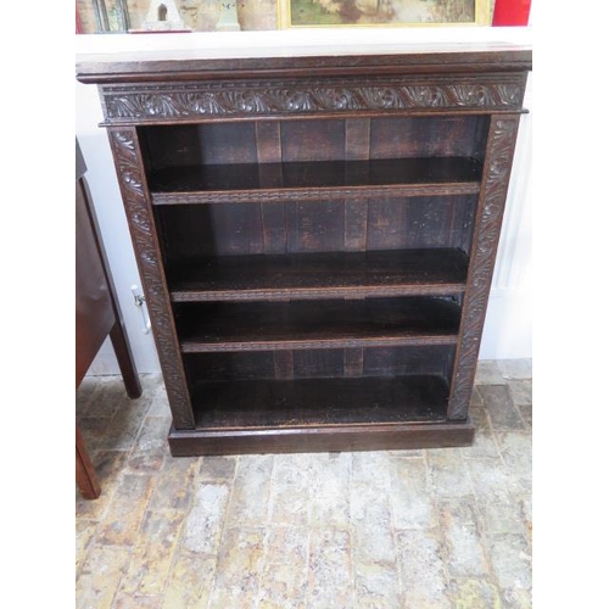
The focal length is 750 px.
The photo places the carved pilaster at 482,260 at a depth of 2.08 m.
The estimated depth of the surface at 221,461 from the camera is 2.40 m.
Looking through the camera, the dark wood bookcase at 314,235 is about 2.28 m away.
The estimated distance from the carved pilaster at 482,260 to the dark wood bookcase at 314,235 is 0.51 m.
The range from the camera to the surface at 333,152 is 2.15 m.
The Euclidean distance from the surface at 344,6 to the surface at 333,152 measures 0.41 m.
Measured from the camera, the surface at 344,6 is 2.14 m away.
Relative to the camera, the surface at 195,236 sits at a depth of 2.28 m.
